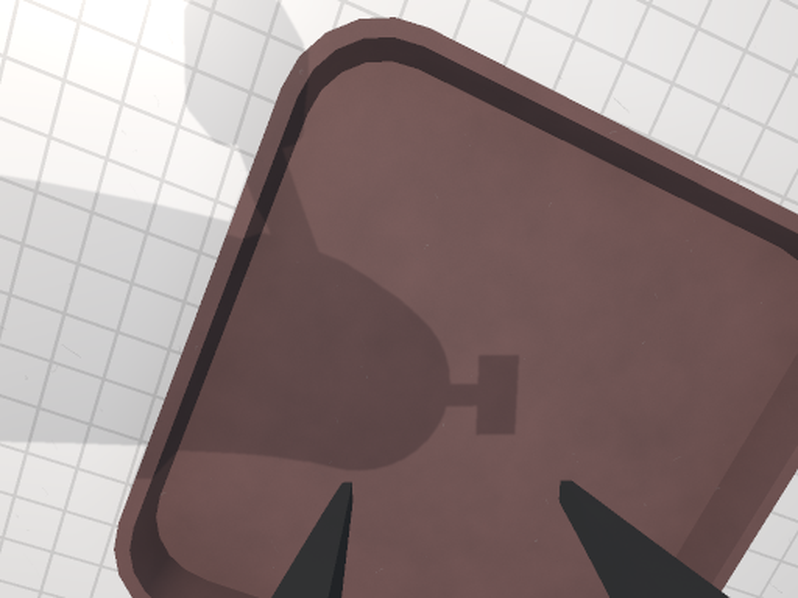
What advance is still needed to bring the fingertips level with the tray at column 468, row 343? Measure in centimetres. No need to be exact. Around 6 centimetres to go.
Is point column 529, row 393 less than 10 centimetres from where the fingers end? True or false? true
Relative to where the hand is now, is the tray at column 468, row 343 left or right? Easy: right.
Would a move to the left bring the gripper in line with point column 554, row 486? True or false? false
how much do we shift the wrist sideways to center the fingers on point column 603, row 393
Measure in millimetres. Around 90 millimetres to the right.
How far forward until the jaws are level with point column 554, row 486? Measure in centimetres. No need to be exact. Still 6 centimetres.
